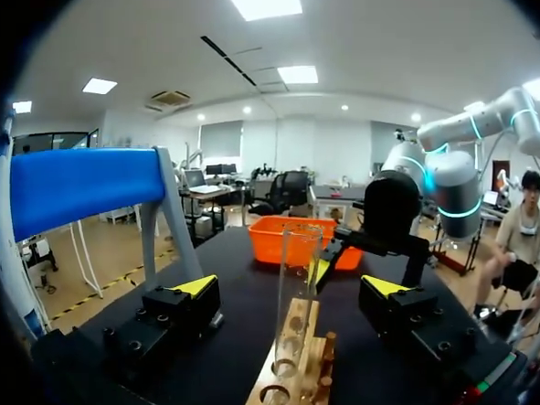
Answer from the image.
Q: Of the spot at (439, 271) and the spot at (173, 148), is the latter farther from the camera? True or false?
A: true
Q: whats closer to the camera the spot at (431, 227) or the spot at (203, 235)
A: The spot at (203, 235) is closest.
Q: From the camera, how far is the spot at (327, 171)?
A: Close to 4.97 metres.
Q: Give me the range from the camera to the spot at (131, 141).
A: 3.58 metres.
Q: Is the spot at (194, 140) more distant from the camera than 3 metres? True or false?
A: true
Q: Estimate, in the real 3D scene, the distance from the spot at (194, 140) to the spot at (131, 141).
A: roughly 2.52 metres
